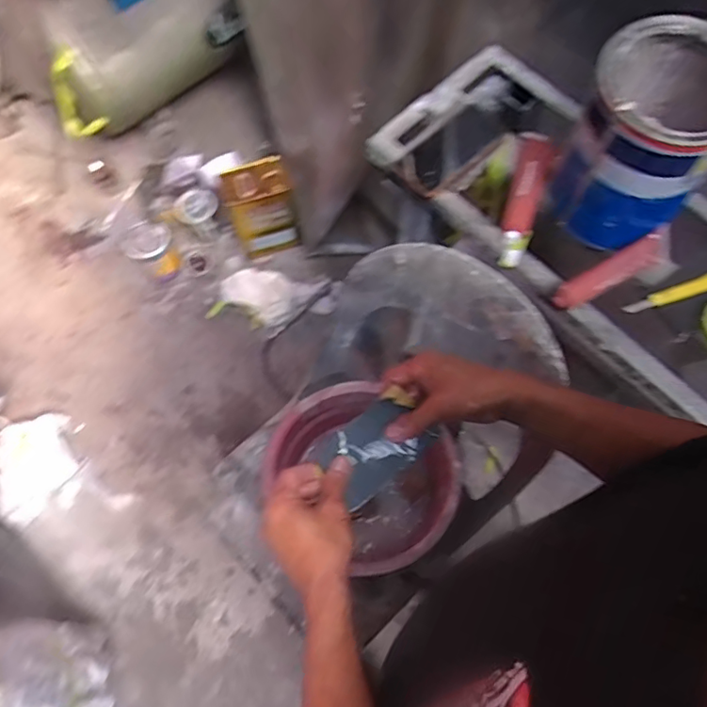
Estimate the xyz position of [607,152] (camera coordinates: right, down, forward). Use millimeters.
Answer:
(277, -217, 628)

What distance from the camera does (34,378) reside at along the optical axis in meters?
1.568

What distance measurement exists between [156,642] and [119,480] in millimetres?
402

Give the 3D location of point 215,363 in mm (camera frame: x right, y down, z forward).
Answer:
(-378, 32, 1585)

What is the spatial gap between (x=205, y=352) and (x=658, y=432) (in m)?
1.291

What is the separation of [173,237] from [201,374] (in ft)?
1.304

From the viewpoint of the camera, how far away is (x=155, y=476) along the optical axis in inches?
56.80

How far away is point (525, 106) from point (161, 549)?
1.257 metres

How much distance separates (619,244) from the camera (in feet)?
2.617

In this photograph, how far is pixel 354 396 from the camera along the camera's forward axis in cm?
88.3

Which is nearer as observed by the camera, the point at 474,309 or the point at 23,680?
the point at 474,309

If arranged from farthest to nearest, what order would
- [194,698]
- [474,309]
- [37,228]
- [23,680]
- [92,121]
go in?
[37,228]
[92,121]
[194,698]
[23,680]
[474,309]

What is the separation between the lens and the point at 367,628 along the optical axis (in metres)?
0.928

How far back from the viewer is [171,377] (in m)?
1.573

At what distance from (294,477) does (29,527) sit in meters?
1.154

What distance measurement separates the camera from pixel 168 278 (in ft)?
5.578

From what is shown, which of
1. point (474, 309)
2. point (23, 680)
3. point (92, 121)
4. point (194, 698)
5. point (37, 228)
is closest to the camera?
point (474, 309)

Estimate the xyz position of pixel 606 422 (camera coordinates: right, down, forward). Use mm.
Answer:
(226, 62, 495)

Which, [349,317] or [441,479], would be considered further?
[349,317]

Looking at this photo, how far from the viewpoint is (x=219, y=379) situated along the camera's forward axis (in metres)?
1.578

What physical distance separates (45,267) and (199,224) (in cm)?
48.3

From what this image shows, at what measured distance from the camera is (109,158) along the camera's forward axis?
70.61 inches

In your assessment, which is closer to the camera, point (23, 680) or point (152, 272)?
point (23, 680)
